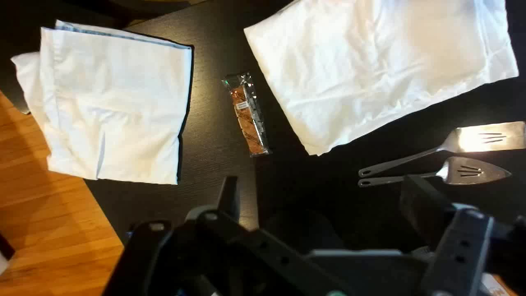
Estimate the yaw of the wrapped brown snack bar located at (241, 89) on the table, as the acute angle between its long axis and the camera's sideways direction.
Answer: 74 degrees
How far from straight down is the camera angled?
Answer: 23 degrees
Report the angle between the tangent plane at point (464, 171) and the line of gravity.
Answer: 84 degrees
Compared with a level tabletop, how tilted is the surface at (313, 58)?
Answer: 3 degrees
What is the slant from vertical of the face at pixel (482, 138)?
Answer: 87 degrees
